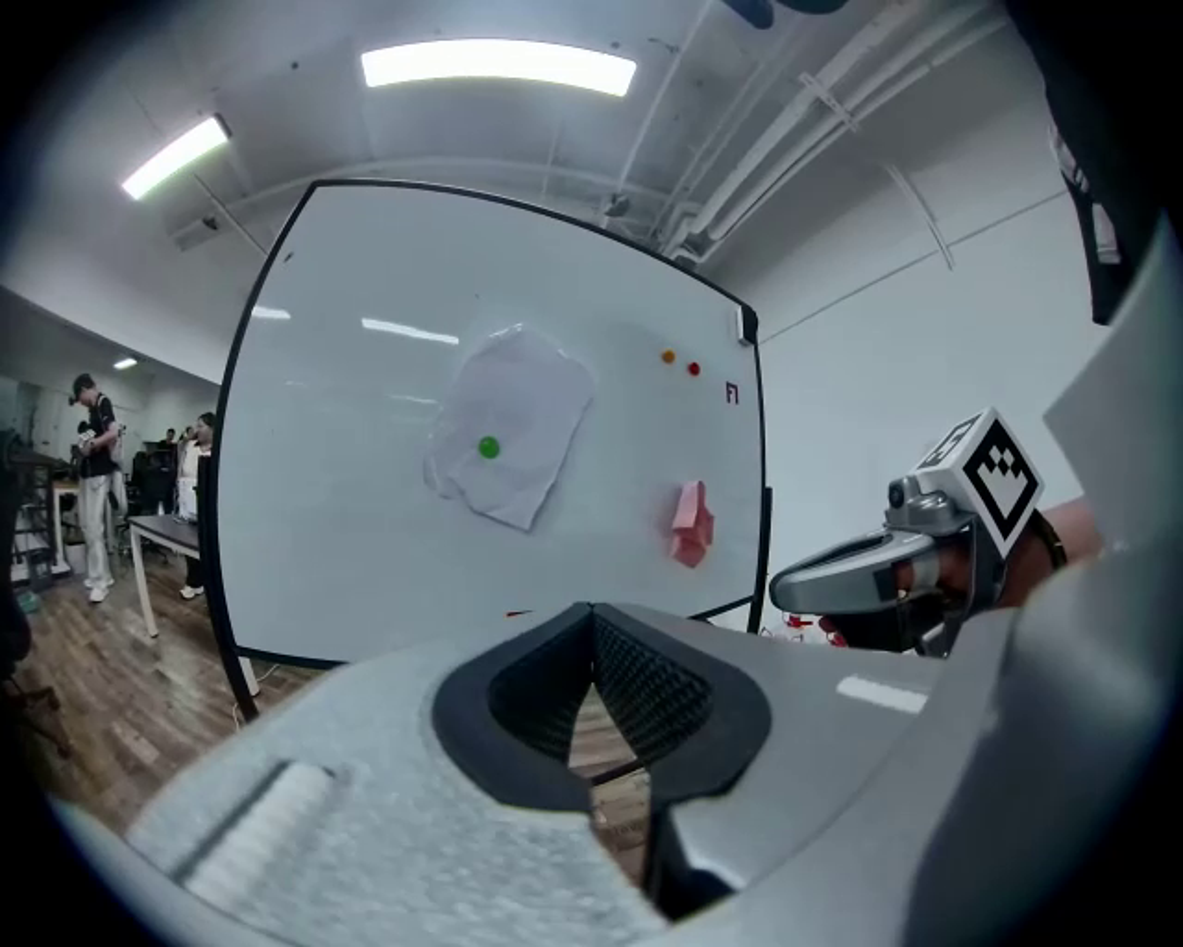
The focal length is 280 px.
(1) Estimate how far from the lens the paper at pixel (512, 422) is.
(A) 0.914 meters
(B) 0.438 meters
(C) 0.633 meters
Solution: B
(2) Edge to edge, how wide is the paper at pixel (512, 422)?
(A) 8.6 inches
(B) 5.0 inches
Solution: A
